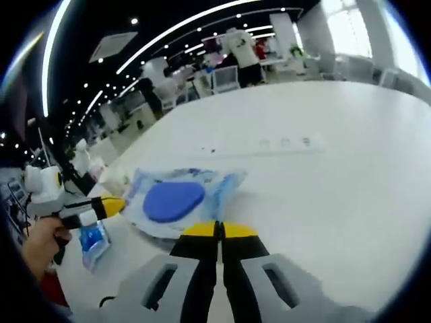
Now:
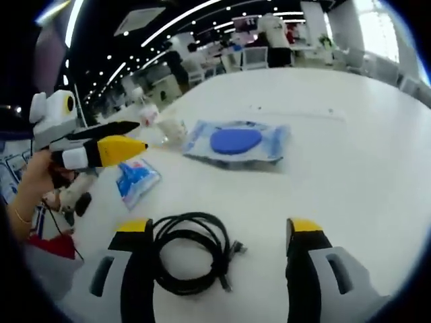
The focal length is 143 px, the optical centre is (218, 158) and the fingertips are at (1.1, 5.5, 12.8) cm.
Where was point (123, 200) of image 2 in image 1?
[85, 262]
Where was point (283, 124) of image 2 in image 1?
[237, 168]
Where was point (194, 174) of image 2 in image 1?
[131, 244]
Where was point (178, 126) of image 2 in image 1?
[119, 183]
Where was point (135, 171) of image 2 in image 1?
[91, 233]
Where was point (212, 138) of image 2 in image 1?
[147, 197]
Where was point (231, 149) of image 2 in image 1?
[164, 216]
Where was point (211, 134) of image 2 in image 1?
[148, 191]
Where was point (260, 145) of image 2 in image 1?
[199, 207]
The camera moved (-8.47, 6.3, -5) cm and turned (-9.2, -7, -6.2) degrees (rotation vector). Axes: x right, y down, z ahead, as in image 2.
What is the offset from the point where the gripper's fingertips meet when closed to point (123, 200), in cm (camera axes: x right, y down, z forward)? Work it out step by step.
Match in image 1: (85, 262)
Lens distortion: too large to triangulate
Estimated depth ≈ 23.6 cm
Right of the camera ≈ -19.3 cm
Down from the camera ≈ 8.4 cm
Offset = (right, down, depth) - fingertips = (-19.3, 8.4, 23.6) - (1.1, 5.5, 12.8) = (-20.4, 2.9, 10.8) cm
Between the fingers? no
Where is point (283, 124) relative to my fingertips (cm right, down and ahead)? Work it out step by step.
Match in image 1: (237, 168)
Lens distortion: too large to triangulate
Estimated depth ≈ 28.2 cm
Right of the camera ≈ 14.1 cm
Down from the camera ≈ -7.6 cm
Offset = (right, down, depth) - fingertips = (14.1, -7.6, 28.2) - (1.1, 5.5, 12.8) = (13.0, -13.1, 15.4) cm
Between the fingers? no
